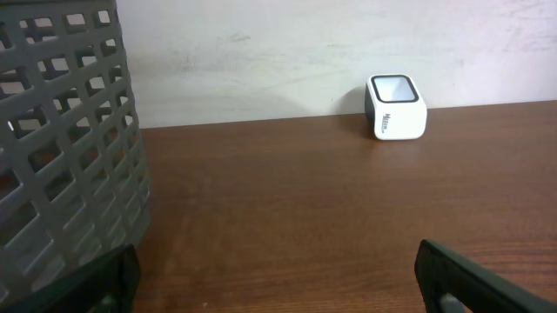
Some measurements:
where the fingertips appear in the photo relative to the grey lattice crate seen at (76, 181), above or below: Below.
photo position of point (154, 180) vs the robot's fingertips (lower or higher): Higher.
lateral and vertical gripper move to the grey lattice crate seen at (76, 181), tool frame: Left by 158 millimeters, down by 41 millimeters.
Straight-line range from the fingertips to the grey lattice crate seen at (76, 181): 201 millimeters.
